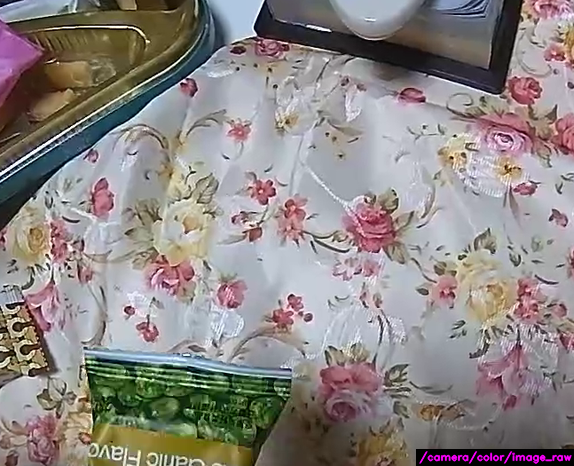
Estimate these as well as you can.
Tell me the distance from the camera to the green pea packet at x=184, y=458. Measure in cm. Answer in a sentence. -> In this image, the depth of the green pea packet at x=184, y=458 is roughly 13.5 cm.
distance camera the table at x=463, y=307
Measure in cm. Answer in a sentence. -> The camera is separated from the table at x=463, y=307 by 27.5 cm.
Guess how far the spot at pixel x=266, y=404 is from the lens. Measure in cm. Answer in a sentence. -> The camera sees the spot at pixel x=266, y=404 at a depth of 14.2 cm.
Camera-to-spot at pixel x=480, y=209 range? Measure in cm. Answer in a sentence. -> The z-distance from the camera to the spot at pixel x=480, y=209 is 28.2 cm.
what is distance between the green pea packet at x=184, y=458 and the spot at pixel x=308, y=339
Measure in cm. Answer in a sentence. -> The green pea packet at x=184, y=458 and the spot at pixel x=308, y=339 are 15.1 cm apart.
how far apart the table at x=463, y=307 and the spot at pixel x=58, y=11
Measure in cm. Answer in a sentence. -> The Euclidean distance from the table at x=463, y=307 to the spot at pixel x=58, y=11 measures 23.8 cm.
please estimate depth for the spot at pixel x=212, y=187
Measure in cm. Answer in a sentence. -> The range from the camera to the spot at pixel x=212, y=187 is 30.3 cm.
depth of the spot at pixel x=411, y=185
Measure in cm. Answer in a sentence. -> Measured from the camera, the spot at pixel x=411, y=185 is 29.5 cm away.
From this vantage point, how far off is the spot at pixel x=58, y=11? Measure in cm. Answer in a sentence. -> The picture puts the spot at pixel x=58, y=11 at a depth of 30.9 cm.
